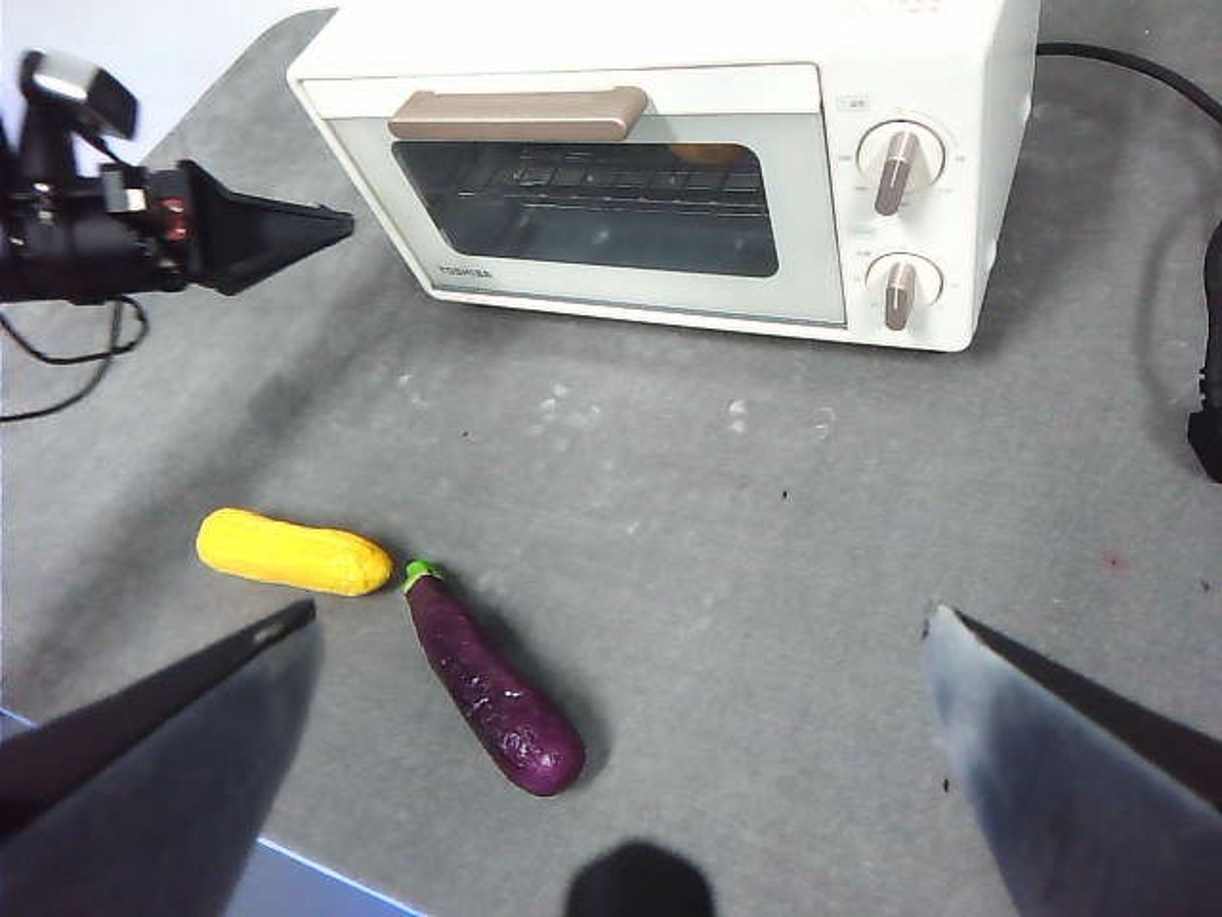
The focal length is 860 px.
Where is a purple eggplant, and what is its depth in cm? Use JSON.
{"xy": [527, 736], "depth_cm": 39.6}
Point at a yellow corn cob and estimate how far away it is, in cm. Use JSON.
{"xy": [239, 543], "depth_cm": 51.1}
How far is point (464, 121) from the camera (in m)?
0.42
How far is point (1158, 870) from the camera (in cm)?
8.4
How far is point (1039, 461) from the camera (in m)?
0.44
